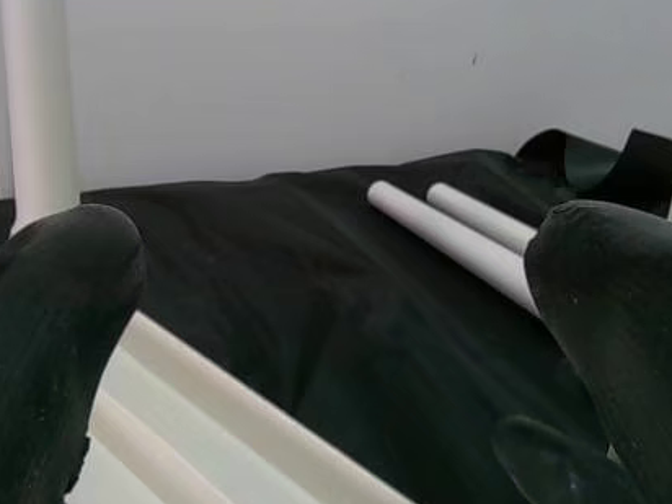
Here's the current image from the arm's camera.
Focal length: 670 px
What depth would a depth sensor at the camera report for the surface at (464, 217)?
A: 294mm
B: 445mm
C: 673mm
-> C
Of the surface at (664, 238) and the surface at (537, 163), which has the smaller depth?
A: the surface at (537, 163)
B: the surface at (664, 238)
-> B
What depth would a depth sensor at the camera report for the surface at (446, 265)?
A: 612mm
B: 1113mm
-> A
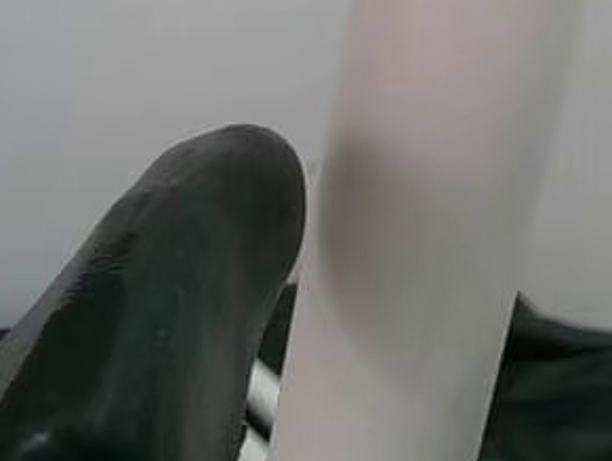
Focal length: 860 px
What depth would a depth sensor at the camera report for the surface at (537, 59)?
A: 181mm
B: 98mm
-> B
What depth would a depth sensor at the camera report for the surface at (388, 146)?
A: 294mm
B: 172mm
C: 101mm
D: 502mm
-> C
